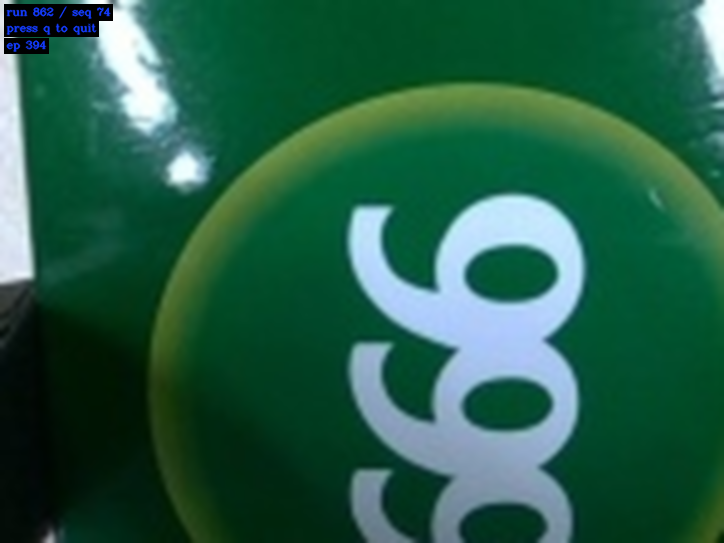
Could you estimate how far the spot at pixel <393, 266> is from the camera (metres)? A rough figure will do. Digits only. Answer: 0.09
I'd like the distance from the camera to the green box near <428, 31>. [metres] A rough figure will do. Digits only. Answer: 0.08
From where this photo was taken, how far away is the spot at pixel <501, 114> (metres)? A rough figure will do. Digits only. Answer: 0.09
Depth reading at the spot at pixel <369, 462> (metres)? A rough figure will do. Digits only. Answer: 0.09
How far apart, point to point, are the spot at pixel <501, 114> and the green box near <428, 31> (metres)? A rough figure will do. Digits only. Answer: 0.01
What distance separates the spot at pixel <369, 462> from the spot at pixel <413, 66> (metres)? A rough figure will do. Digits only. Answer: 0.03
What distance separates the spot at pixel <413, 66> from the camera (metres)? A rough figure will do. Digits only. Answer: 0.08
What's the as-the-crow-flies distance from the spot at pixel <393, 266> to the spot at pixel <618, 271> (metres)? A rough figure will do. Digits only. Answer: 0.02
